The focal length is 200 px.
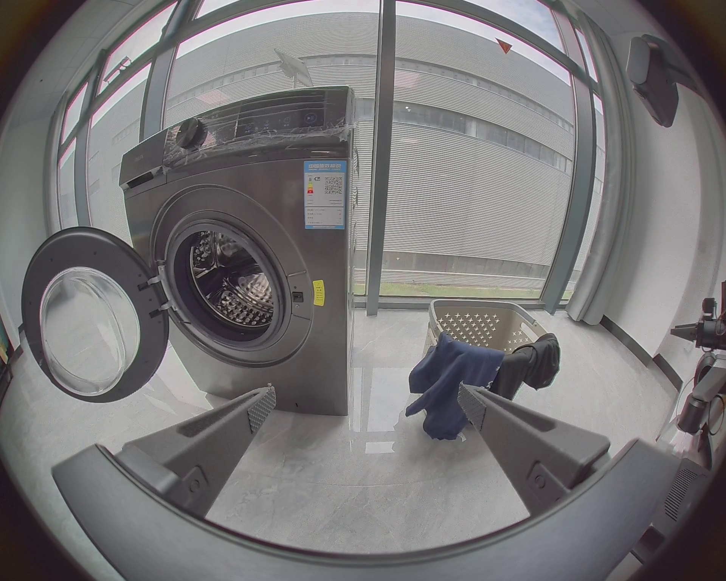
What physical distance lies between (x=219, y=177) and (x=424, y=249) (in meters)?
1.086

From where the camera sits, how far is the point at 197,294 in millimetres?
455

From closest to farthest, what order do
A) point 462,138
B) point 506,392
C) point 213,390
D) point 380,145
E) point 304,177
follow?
point 304,177
point 506,392
point 213,390
point 380,145
point 462,138

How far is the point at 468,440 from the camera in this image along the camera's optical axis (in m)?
0.502

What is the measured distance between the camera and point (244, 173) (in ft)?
0.877

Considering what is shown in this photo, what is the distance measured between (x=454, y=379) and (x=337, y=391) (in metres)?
0.315

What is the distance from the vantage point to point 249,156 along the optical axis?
25.3 centimetres

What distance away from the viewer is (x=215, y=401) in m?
0.573

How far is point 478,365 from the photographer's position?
397mm

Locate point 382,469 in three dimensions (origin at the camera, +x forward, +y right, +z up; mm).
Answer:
(441, 56, -514)

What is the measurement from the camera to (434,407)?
18.05 inches

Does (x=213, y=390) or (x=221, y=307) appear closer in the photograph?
(x=221, y=307)

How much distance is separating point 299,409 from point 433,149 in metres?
1.332

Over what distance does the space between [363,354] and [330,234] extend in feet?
2.236

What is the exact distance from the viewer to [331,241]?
12.82 inches

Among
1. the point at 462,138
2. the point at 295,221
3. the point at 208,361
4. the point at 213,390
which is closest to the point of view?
the point at 295,221

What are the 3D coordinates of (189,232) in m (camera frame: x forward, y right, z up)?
(0.314, -0.354, 0.118)

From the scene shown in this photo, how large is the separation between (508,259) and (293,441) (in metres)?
1.578

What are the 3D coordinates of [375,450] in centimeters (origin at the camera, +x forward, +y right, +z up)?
(49.5, 3.9, -48.5)

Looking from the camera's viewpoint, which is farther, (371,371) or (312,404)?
(371,371)

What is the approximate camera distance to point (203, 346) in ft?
1.516

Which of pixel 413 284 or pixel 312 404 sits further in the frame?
pixel 413 284

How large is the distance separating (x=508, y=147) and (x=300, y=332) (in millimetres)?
1464
